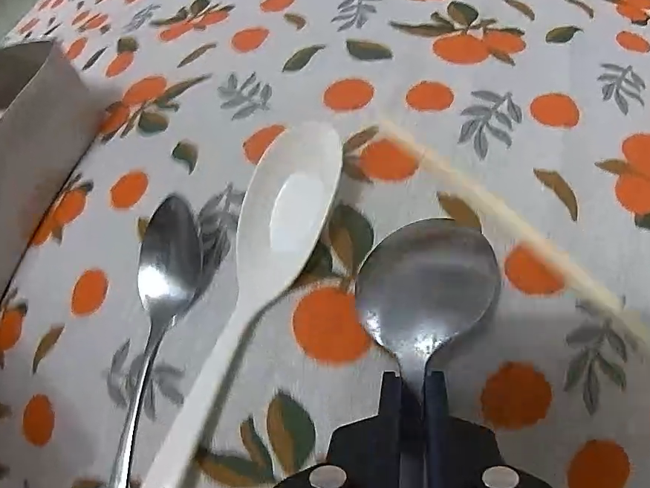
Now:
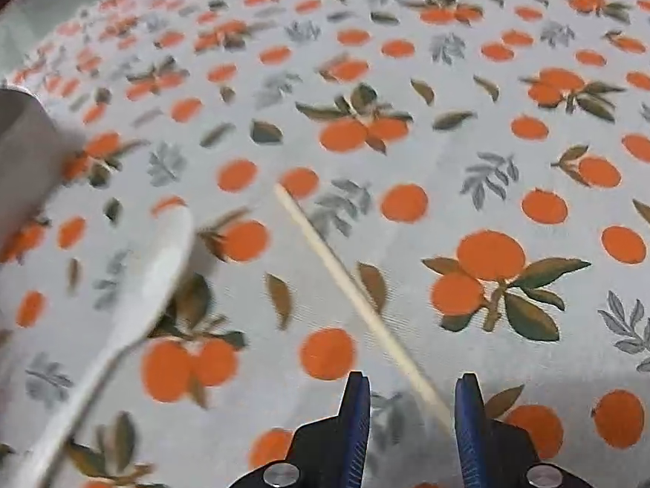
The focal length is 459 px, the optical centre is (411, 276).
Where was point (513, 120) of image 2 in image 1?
[616, 34]
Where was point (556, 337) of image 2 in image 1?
out of view
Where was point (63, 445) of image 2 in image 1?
[193, 458]
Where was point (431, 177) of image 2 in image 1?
[569, 85]
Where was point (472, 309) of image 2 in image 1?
out of view
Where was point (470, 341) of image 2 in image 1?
out of view
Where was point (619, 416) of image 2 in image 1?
out of view
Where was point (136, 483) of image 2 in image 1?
hidden
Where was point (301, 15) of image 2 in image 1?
out of view
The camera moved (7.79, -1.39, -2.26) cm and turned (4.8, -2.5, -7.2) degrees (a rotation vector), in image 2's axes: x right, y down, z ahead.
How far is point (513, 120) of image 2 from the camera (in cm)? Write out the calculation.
Match in image 1: (616, 34)
Lens distortion: too large to triangulate
Estimated depth ≈ 22.7 cm
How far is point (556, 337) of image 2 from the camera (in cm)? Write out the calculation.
Match in image 1: out of view, so can't triangulate
Estimated depth ≈ 16.6 cm
